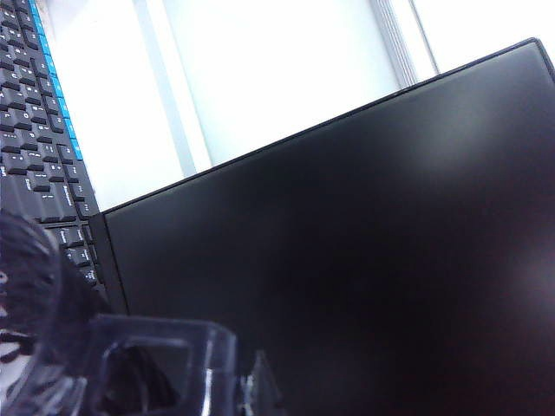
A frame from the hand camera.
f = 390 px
| larger camera distance the spot at (x=430, y=28) or the spot at (x=133, y=224) | the spot at (x=430, y=28) |
| farther from lens, the spot at (x=97, y=191) or the spot at (x=249, y=270) | the spot at (x=97, y=191) |
| depth reading for the spot at (x=362, y=396) | 24.1 cm |
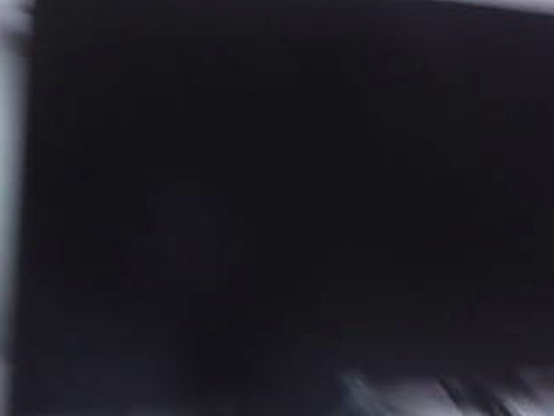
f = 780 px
| larger camera distance the spot at (x=271, y=351) or the spot at (x=83, y=211) | the spot at (x=271, y=351) |
| depth reading for the spot at (x=204, y=180) | 49.0 cm |
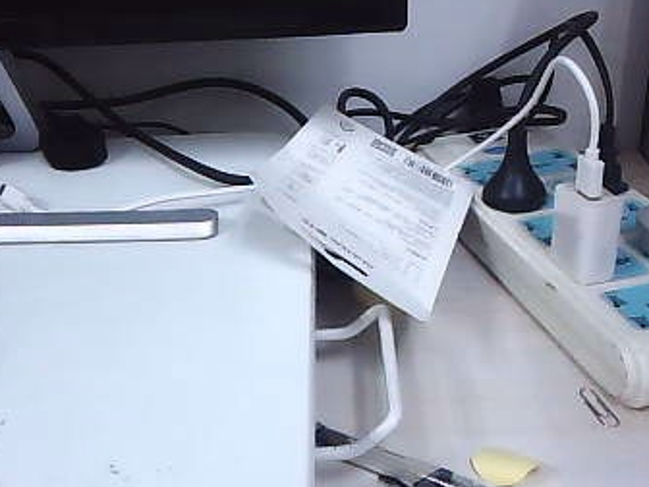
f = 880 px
| larger camera distance the spot at (x=265, y=200) or the spot at (x=423, y=55) | the spot at (x=423, y=55) |
| depth reading for the spot at (x=576, y=462) | 37.8 cm |
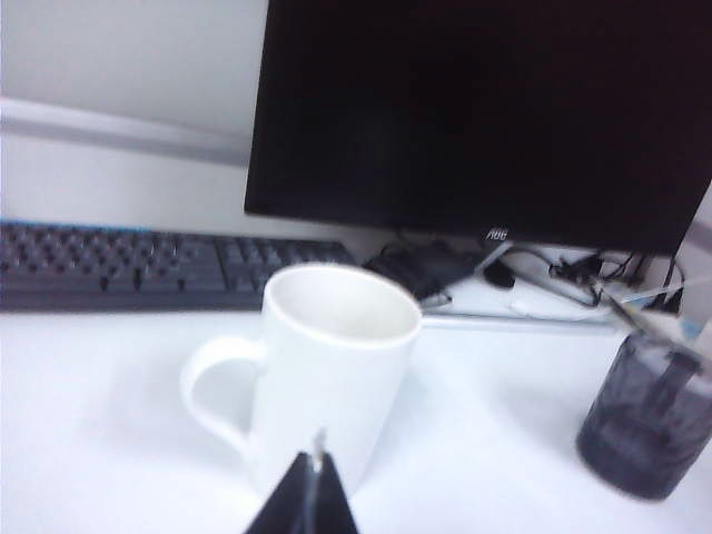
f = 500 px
| larger camera distance the spot at (x=13, y=453) or the spot at (x=147, y=238) | the spot at (x=147, y=238) |
| depth reading for the spot at (x=434, y=196) | 50.6 cm |
